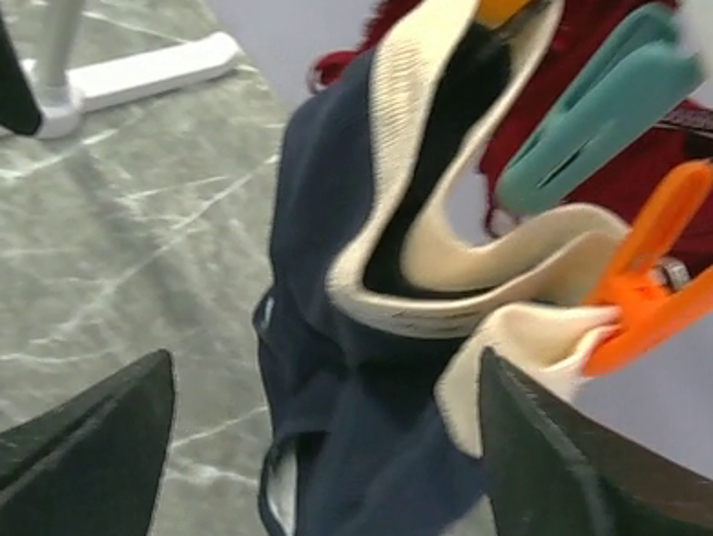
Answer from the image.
What's the depth to the point at column 270, row 188 in cm? -> 63.6
Depth reading at the point at column 615, row 484 in cm? -> 8.1
Say which is more distant from the camera: the point at column 61, row 13 or the point at column 57, row 520. -> point at column 61, row 13
